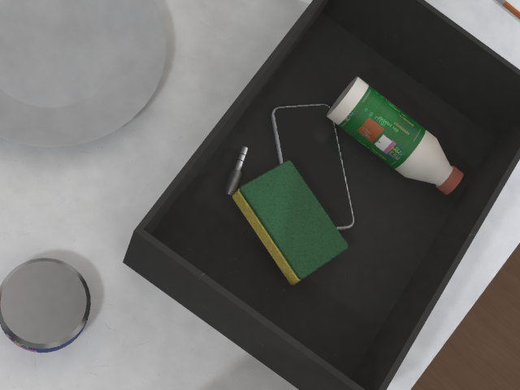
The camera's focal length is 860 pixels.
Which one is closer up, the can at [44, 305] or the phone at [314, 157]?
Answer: the can
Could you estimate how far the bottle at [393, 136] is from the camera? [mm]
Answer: around 904 mm
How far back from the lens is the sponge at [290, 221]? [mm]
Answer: around 865 mm
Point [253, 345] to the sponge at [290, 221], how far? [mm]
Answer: around 131 mm
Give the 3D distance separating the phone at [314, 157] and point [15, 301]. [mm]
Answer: around 345 mm
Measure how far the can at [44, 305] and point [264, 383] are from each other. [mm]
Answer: around 228 mm
